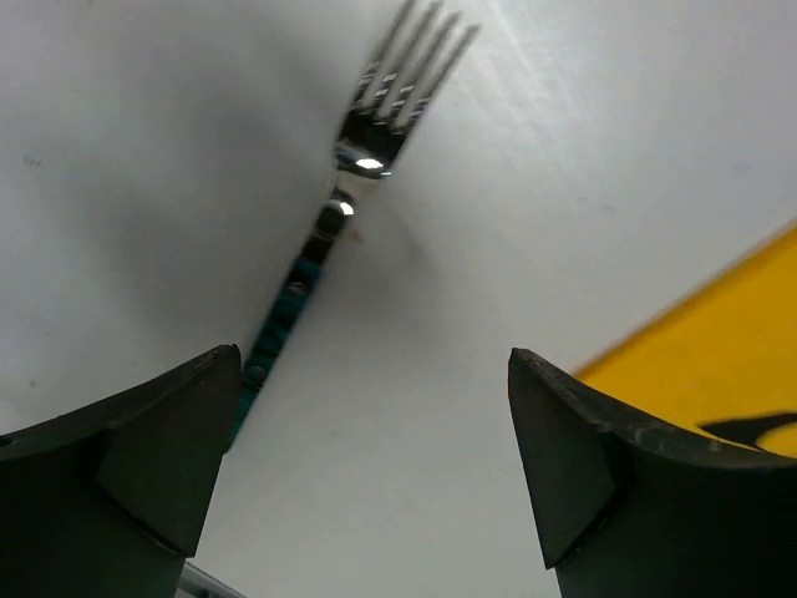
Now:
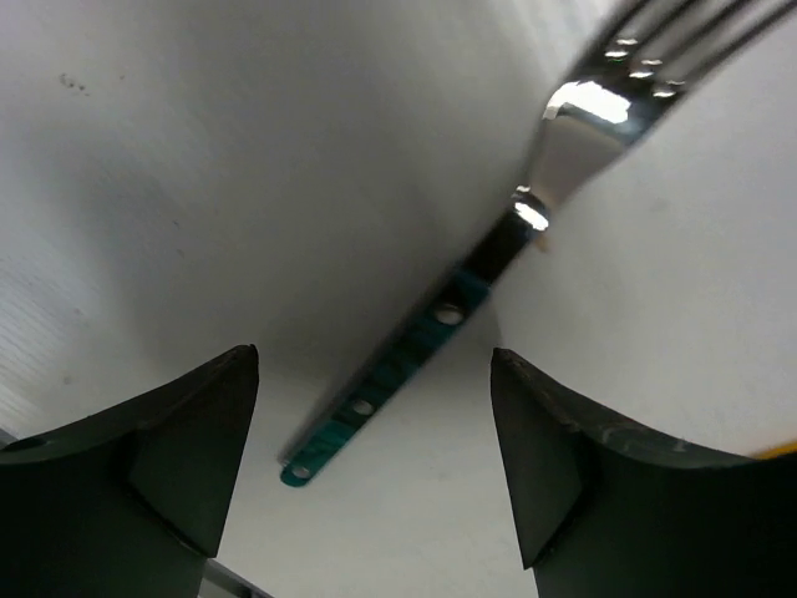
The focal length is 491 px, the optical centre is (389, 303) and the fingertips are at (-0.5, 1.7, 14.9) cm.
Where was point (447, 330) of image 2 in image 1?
[300, 301]
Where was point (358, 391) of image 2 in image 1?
[251, 359]
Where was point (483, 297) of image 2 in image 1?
[318, 273]
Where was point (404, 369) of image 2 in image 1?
[279, 336]
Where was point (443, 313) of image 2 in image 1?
[294, 288]
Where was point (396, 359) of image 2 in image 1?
[271, 328]
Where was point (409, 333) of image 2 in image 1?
[275, 307]
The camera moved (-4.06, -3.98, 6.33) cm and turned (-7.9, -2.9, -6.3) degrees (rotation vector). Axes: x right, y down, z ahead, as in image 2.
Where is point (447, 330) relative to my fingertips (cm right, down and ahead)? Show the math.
In image 1: (300, 301)
Lens distortion: small
With the camera's turn undone = (300, 301) rotated by (7.9, 2.9, 6.3) degrees = (329, 225)
Parallax in x = 329 - 447 = -118 px
Pixels from centre = 329 - 389 = -60 px
Depth = (focal length * move right - pixels from centre * move ahead) / parallax = (491 * (-4.06) - (-60) * 6.33) / (-118) = (-1993.46 - (-379.8)) / (-118) = -1613.66 / (-118) = 13.7 cm
Right of the camera = (x - centre x) * depth / focal length = (447 - 389) * 13.7 / 491 = 1.6 cm
Down from the camera = (y - centre y) * depth / focal length = (330 - 303) * 13.7 / 491 = 0.8 cm
From the fingertips = (right, down, depth) - fingertips = (1.6, 0.8, 13.7) - (-0.5, 1.7, 14.9) = (2.1, -0.9, -1.2) cm
Between the fingers? maybe
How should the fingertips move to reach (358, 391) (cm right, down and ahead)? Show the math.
In image 1: (251, 359)
Lens distortion: small
With the camera's turn undone = (251, 359) rotated by (7.9, 2.9, 6.3) degrees = (276, 277)
Parallax in y = 277 - 391 = -114 px
Pixels from centre = 277 - 303 = -26 px
Depth = (focal length * move down - pixels from centre * move ahead) / parallax = (491 * (-3.98) - (-26) * 6.33) / (-114) = (-1954.18 - (-164.58)) / (-114) = -1789.6 / (-114) = 15.7 cm
Right of the camera = (x - centre x) * depth / focal length = (358 - 389) * 15.7 / 491 = -1.0 cm
Down from the camera = (y - centre y) * depth / focal length = (391 - 303) * 15.7 / 491 = 2.8 cm
From the fingertips = (right, down, depth) - fingertips = (-1.0, 2.8, 15.7) - (-0.5, 1.7, 14.9) = (-0.5, 1.1, 0.8) cm
Between the fingers? maybe
